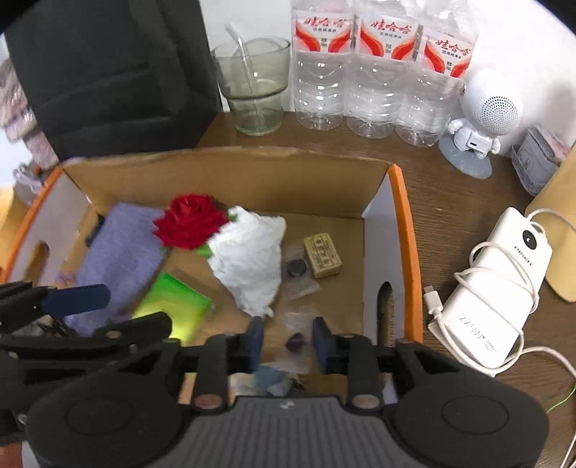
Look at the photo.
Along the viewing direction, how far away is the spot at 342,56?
approx. 201 millimetres
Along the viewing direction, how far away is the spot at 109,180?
approx. 214 millimetres
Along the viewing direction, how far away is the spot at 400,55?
approx. 183 millimetres
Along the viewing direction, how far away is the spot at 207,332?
approx. 185 millimetres
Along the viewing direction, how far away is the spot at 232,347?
approx. 89 millimetres
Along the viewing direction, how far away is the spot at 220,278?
approx. 186 millimetres
